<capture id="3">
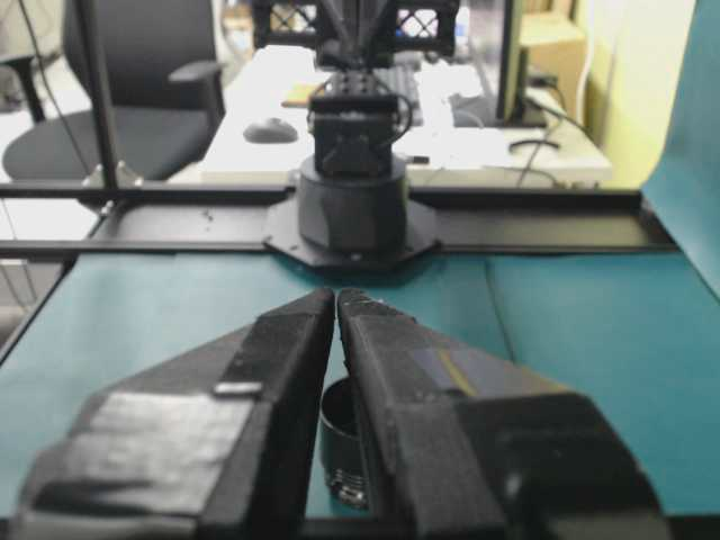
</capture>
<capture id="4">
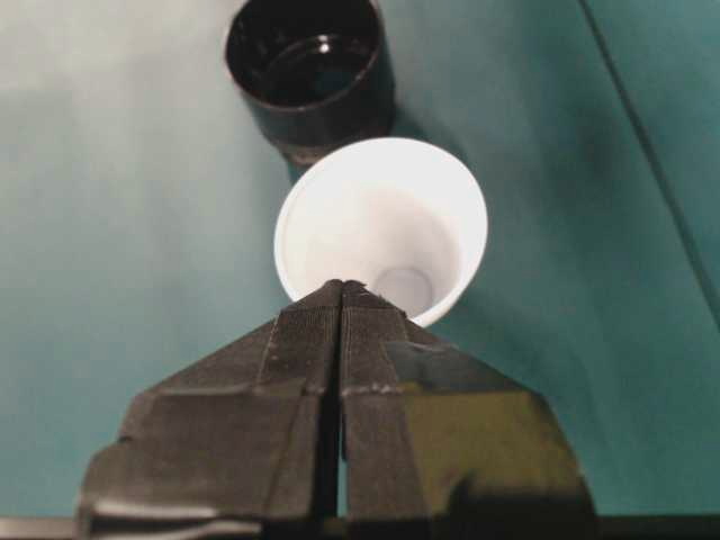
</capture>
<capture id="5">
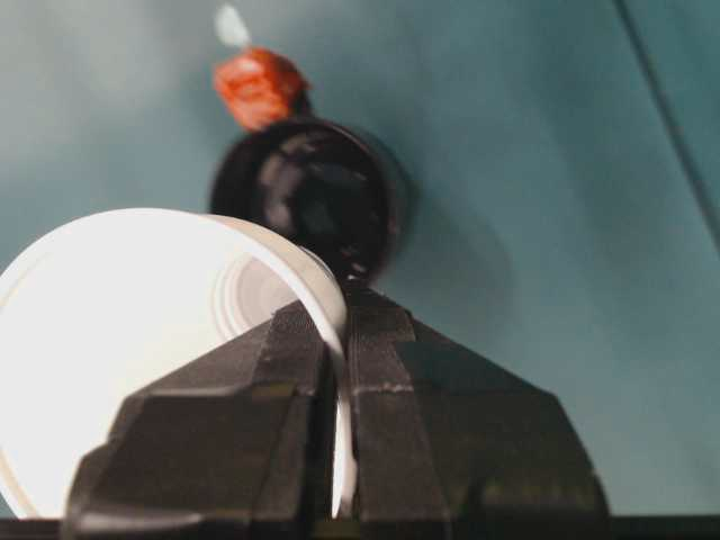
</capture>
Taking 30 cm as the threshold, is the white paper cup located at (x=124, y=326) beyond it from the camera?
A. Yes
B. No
B
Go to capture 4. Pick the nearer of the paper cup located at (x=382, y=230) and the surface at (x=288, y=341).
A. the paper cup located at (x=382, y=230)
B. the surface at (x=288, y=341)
B
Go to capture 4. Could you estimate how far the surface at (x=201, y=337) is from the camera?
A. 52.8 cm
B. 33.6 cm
B
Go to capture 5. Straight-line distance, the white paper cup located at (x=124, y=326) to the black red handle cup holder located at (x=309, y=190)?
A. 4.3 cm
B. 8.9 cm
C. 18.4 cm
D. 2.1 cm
C
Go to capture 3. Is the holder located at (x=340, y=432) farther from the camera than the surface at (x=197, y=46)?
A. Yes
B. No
B
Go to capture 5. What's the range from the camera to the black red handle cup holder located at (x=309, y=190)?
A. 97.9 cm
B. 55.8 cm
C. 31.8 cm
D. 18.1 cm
C
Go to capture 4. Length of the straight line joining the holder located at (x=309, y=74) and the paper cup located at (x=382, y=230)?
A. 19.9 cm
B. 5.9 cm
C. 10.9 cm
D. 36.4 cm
C
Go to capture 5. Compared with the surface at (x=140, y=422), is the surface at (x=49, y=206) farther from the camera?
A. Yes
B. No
A
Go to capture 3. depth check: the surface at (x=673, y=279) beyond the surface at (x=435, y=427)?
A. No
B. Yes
B
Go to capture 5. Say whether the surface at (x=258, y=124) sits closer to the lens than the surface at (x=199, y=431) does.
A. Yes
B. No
B
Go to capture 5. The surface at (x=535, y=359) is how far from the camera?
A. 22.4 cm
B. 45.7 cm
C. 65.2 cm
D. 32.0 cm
D
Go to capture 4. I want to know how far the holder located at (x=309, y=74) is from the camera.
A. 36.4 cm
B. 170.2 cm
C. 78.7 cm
A
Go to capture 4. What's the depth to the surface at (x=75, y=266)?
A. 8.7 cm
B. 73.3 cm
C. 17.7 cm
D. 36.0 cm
D
